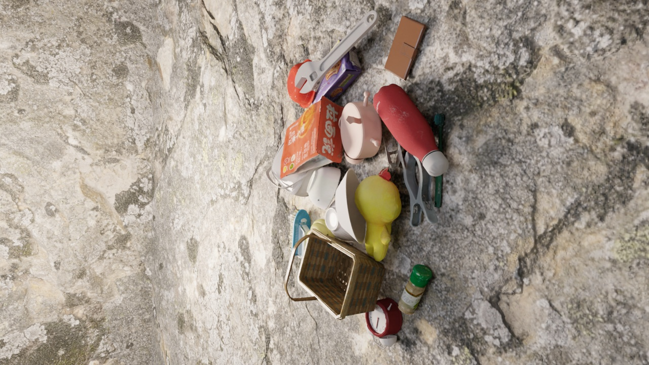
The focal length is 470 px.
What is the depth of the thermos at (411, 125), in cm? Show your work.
Edges: (380, 88), (443, 173)
Actual size across the line of sight: about 21.7 cm
Size in pixels = sqrt((443 - 380)^2 + (173 - 88)^2) = 106 px
Distance from the camera = focal length * actual size / size in pixels = 470 * 21.7 / 106 = 96.2 cm
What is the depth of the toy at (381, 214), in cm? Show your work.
Edges: (365, 177), (383, 259)
Actual size across the line of sight: about 18.8 cm
Size in pixels = sqrt((383 - 365)^2 + (259 - 177)^2) = 84 px
Distance from the camera = focal length * actual size / size in pixels = 470 * 18.8 / 84 = 105.2 cm
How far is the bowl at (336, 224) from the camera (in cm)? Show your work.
Edges: (333, 200), (353, 240)
Actual size across the line of sight: about 11.3 cm
Size in pixels = sqrt((353 - 333)^2 + (240 - 200)^2) = 45 px
Distance from the camera = focal length * actual size / size in pixels = 470 * 11.3 / 45 = 118.0 cm
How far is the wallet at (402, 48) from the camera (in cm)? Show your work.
Edges: (414, 20), (394, 74)
Actual size across the line of sight: about 12.6 cm
Size in pixels = sqrt((414 - 394)^2 + (74 - 20)^2) = 58 px
Distance from the camera = focal length * actual size / size in pixels = 470 * 12.6 / 58 = 102.1 cm
